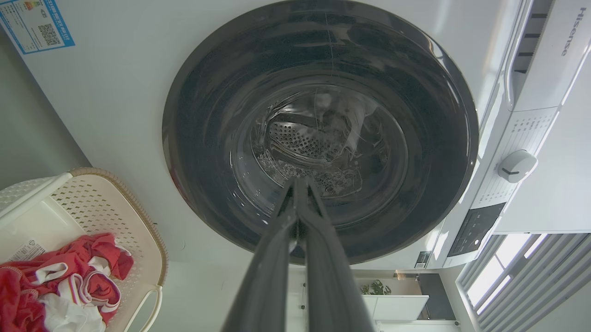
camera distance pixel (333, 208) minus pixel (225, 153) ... 10.2 centimetres
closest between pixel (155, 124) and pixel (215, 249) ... pixel (155, 124)
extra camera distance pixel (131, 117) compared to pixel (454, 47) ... 8.9 centimetres
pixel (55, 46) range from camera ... 29.8 centimetres
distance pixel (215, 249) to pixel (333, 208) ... 28.1 centimetres
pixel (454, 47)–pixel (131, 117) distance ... 46.2 centimetres
